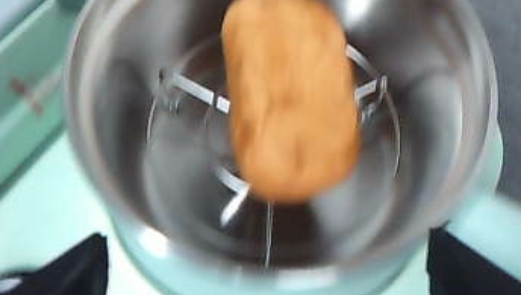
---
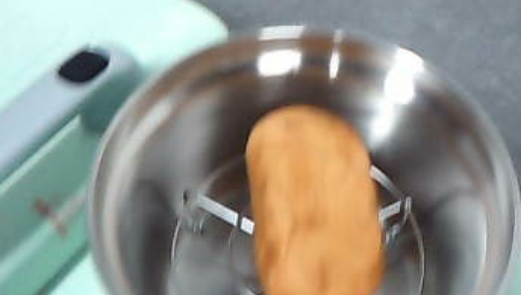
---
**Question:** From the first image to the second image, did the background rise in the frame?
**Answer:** no

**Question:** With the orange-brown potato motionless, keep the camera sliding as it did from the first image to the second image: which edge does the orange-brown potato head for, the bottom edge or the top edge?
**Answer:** the bottom edge

